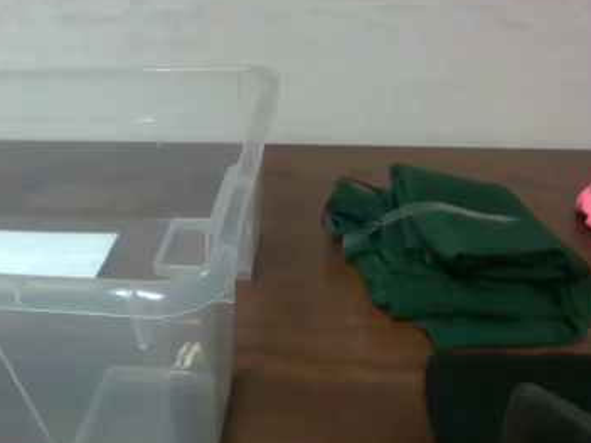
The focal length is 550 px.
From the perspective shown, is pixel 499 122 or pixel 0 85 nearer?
pixel 0 85

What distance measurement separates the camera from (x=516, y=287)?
35.4 cm

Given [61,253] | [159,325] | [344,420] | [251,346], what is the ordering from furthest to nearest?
[61,253], [251,346], [344,420], [159,325]

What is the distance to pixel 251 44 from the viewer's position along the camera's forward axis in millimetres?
571

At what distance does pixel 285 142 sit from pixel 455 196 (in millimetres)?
249

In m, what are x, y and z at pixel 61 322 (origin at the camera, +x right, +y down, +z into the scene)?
(-0.087, 0.037, 0.193)

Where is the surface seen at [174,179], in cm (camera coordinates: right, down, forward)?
(-10.4, -3.6, 45.7)

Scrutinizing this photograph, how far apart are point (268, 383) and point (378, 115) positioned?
36.8 centimetres

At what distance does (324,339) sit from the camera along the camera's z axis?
35.2 cm

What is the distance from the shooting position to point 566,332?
35.2cm

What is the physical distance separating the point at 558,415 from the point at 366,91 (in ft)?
1.749

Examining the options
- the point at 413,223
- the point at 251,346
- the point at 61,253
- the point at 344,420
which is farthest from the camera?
the point at 61,253

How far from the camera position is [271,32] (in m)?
0.564

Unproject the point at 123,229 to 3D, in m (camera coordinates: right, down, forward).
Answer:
(-0.145, 0.007, 0.447)

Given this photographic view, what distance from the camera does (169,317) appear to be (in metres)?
0.188

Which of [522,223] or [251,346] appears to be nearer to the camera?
[251,346]

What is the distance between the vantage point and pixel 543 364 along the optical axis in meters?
0.334

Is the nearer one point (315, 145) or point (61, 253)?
point (61, 253)

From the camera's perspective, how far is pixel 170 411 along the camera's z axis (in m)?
0.224

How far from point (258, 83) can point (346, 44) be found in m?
0.184

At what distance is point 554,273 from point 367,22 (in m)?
0.319

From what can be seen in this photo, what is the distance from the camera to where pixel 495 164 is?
0.577 meters

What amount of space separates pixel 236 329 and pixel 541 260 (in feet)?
0.640
